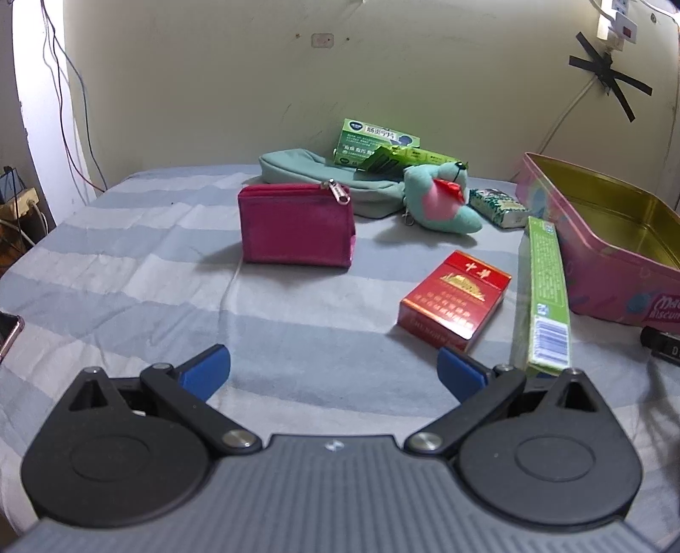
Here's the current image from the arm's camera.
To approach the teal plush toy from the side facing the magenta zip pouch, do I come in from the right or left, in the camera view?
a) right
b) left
b
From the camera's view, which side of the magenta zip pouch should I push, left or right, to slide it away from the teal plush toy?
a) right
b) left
a
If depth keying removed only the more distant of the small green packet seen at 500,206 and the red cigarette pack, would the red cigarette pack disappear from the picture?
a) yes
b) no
b
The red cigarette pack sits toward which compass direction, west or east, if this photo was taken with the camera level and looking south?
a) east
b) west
b
